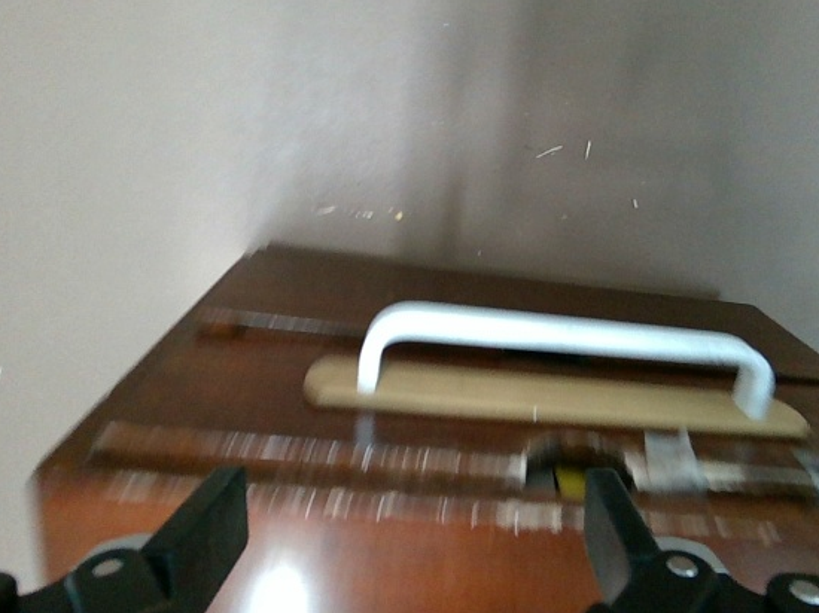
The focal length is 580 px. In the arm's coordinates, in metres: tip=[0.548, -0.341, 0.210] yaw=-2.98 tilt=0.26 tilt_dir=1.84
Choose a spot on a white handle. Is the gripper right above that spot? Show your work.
White handle: pixel (423, 322)
Spot straight below the gripper: (420, 381)
Gap right in the image ≈ 0.003 m
Gap up in the image ≈ 0.023 m
Image right, in the arm's axes = (cos(yaw), sin(yaw)) = (cos(-2.98), sin(-2.98)) = (-0.987, -0.161)
Image up, in the arm's axes = (-sin(yaw), cos(yaw)) = (0.161, -0.987)
Move = gap right × image right + gap up × image up = 0.003 × (-0.987, -0.161) + 0.023 × (0.161, -0.987) = (0.001, -0.023) m
Goal = tip + move = (0.548, -0.341) + (0.001, -0.023) = (0.549, -0.364) m
Distance to move = √(0.001² + (-0.023)²) = 0.023 m
Lined up (within 0.02 m)? 0.023 ≥ 0.02, so no
